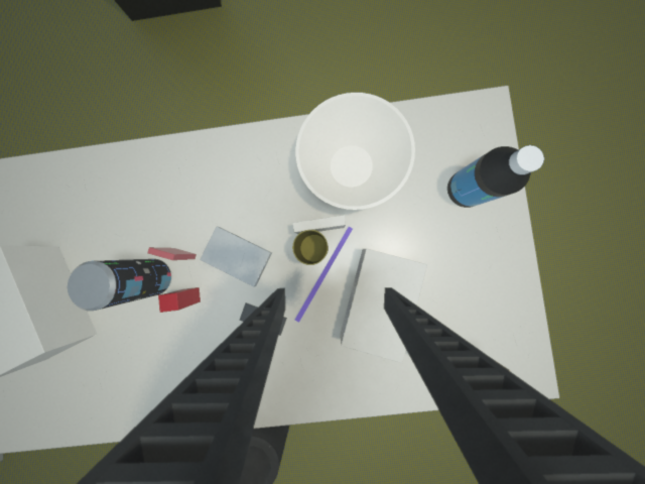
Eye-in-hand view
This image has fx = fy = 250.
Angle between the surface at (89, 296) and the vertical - 90°
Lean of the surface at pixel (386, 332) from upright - 90°
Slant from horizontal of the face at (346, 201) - 55°
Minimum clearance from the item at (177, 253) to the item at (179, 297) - 5 centimetres
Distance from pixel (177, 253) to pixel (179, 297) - 7 centimetres
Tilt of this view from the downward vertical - 3°
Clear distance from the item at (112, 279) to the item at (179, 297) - 2 centimetres
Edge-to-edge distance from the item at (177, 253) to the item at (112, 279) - 2 centimetres
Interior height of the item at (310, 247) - 8 centimetres
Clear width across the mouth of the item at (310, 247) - 5 centimetres
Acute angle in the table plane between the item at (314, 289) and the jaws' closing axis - 60°
